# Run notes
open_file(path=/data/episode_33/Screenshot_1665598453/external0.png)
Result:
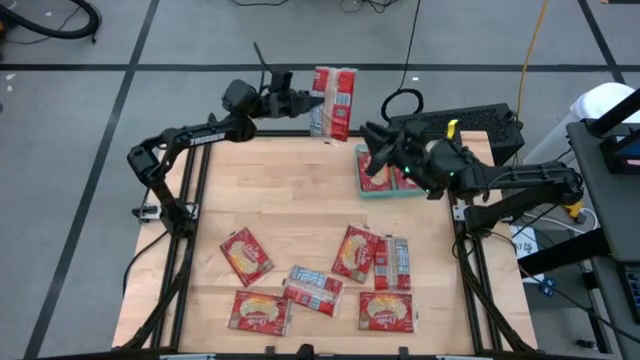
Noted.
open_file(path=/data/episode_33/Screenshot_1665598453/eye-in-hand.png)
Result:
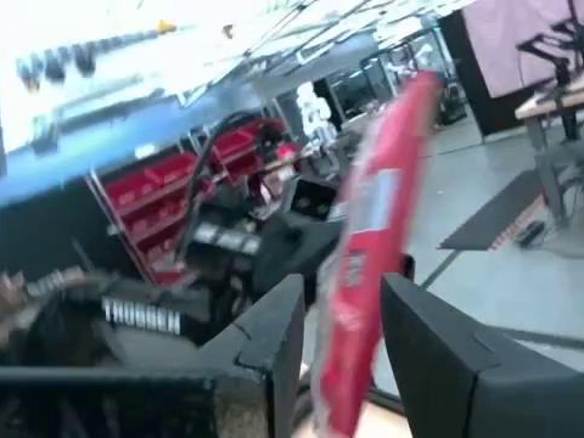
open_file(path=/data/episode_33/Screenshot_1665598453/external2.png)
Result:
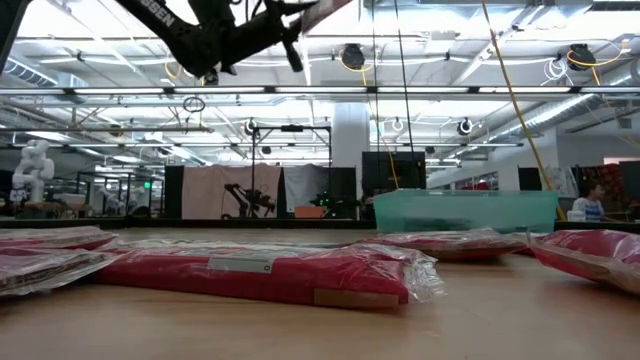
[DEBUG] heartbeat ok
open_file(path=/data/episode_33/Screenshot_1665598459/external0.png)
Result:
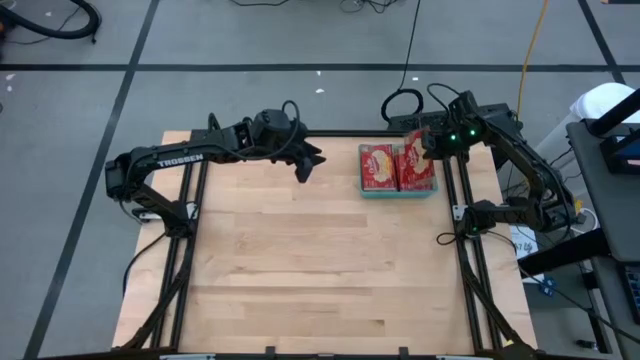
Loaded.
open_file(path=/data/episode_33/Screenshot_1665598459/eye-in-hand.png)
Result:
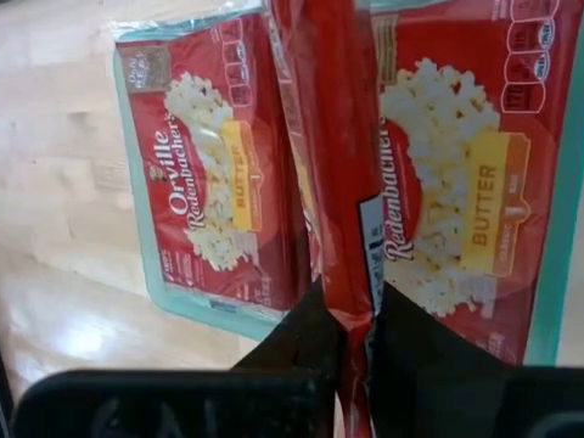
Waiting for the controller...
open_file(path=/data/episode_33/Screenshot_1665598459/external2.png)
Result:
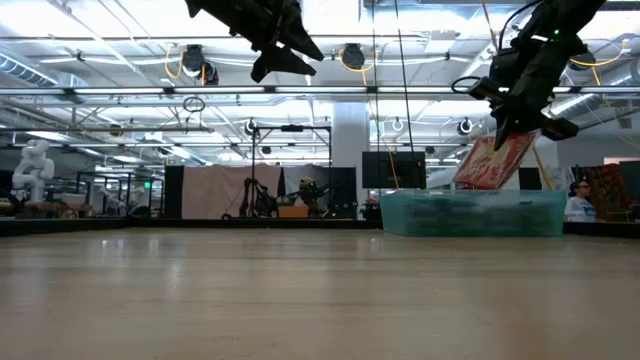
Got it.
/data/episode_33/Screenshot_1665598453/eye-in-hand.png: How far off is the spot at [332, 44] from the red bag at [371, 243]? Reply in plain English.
Roughly 4.98 m in a straight line.

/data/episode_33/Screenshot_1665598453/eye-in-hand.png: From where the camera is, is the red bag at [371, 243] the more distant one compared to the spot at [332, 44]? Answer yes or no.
no

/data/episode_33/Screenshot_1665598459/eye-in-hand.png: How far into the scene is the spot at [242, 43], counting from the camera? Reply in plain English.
That's 0.19 m.

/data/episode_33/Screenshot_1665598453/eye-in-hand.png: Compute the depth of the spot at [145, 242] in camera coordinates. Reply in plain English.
3.85 m from the camera.

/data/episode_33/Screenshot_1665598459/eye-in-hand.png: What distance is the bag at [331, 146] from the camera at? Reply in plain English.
The camera is 0.06 m from the bag at [331, 146].

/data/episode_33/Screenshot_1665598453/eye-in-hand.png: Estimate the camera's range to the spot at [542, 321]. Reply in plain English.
It's roughly 1.77 m from the lens.

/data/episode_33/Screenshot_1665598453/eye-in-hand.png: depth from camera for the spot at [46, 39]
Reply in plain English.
It's 3.10 m away.

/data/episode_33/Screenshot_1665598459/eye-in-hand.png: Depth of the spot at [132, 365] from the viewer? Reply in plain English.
Roughly 0.46 m.

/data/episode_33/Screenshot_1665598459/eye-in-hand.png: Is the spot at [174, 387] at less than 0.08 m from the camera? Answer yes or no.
yes

